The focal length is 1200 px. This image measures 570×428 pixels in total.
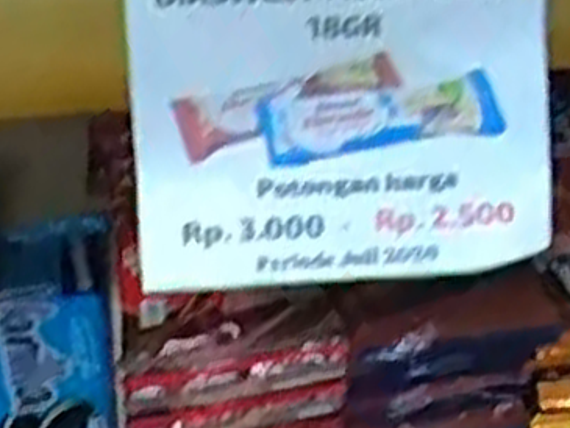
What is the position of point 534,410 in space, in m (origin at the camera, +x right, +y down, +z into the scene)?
(0.084, 0.066, 0.402)

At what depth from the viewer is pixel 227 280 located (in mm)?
276

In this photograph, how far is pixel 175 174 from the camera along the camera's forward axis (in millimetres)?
276

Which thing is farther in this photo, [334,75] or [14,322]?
[14,322]

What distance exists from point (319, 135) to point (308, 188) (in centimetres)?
1.3

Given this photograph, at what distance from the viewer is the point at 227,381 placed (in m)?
0.393

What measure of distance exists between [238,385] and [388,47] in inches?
6.20

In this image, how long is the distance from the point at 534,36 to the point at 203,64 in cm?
7.6

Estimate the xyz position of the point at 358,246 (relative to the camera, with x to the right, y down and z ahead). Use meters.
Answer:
(0.017, 0.007, 0.279)

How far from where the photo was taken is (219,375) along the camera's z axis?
0.391 metres

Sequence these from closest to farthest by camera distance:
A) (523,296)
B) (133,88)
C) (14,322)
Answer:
1. (133,88)
2. (523,296)
3. (14,322)

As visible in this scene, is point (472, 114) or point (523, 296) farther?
point (523, 296)

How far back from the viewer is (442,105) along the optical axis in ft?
0.912

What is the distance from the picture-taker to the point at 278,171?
0.278 metres

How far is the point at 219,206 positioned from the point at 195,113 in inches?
0.86

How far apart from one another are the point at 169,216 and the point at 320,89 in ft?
0.147

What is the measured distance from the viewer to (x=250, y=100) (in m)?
0.274

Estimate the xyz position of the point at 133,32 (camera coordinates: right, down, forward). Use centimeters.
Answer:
(-3.3, -3.9, 26.5)

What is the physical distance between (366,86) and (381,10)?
18 mm

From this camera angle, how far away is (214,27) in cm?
26.7

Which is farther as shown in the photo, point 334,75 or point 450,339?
point 450,339

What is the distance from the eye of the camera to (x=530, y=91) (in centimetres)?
27.7

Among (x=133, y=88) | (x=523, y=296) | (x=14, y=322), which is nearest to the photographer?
(x=133, y=88)
